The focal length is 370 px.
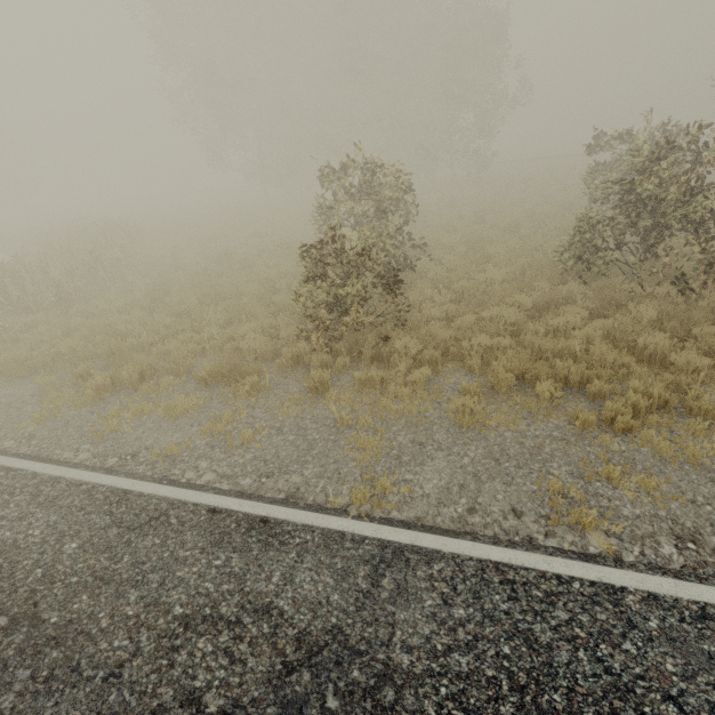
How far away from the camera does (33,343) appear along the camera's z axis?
9.80 m

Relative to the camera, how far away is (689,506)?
3.90 meters

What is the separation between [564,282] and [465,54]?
23.4 metres

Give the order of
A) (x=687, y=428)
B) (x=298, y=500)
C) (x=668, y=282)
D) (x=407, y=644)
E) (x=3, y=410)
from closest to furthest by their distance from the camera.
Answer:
1. (x=407, y=644)
2. (x=298, y=500)
3. (x=687, y=428)
4. (x=3, y=410)
5. (x=668, y=282)

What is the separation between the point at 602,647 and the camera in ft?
9.15

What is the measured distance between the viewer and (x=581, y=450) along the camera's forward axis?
15.5 ft

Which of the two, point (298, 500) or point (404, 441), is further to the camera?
point (404, 441)

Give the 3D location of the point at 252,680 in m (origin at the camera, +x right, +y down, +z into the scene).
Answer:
(-0.81, 2.50, 2.83)

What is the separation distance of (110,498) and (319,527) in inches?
112

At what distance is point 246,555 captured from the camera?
12.4ft

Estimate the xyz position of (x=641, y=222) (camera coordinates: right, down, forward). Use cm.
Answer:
(621, -296, 799)

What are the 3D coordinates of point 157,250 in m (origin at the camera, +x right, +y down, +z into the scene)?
(-10.64, -5.66, 19.46)

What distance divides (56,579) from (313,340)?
472 centimetres

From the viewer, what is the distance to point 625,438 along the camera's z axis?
15.9 ft

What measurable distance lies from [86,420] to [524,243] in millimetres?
13686

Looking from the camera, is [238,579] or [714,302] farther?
[714,302]

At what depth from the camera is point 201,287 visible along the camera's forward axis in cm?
1267

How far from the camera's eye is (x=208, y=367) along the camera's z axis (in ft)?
23.4

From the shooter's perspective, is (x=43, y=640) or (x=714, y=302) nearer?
(x=43, y=640)

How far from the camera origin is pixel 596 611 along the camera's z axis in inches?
118

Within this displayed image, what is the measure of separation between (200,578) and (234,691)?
110cm

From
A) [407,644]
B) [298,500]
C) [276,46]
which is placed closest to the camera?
[407,644]

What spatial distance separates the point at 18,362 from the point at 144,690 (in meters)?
8.65
